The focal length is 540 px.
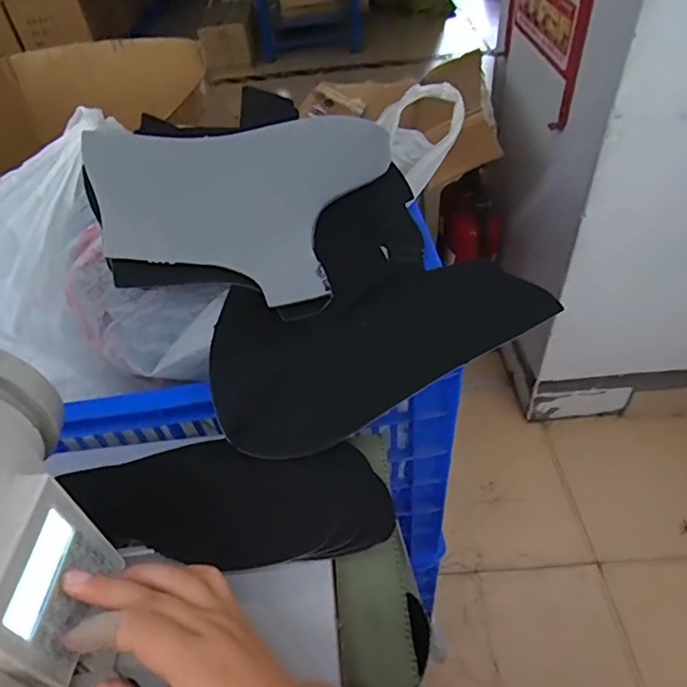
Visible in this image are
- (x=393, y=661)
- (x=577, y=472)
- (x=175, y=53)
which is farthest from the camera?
(x=175, y=53)

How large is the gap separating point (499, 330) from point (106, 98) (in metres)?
1.72

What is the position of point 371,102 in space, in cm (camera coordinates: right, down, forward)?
(7.1, -61.7, 140.6)

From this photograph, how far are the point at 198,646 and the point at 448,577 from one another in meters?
0.89

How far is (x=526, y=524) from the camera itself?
122.6 centimetres

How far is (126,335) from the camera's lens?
512 millimetres

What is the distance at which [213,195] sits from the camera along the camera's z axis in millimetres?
525

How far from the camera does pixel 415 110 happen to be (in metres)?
1.35

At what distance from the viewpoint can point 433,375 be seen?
45.5 centimetres

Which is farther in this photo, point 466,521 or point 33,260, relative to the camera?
point 466,521

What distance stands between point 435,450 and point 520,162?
2.969 feet

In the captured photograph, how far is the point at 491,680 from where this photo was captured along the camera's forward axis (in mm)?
948

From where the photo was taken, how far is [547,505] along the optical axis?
4.127ft

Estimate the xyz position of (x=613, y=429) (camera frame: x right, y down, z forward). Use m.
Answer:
(0.672, 0.215, 1.347)

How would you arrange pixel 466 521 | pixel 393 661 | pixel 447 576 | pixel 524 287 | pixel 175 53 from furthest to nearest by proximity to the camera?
pixel 175 53, pixel 466 521, pixel 447 576, pixel 524 287, pixel 393 661

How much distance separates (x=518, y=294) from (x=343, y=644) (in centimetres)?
32.2

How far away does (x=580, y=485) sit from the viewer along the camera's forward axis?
1299 millimetres

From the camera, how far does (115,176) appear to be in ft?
1.45

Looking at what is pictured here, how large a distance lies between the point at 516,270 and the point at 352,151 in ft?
2.95

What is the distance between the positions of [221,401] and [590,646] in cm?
99.1

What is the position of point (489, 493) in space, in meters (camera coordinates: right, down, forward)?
(0.345, 0.358, 1.269)

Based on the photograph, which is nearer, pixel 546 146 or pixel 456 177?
pixel 546 146

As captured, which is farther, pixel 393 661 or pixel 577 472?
pixel 577 472
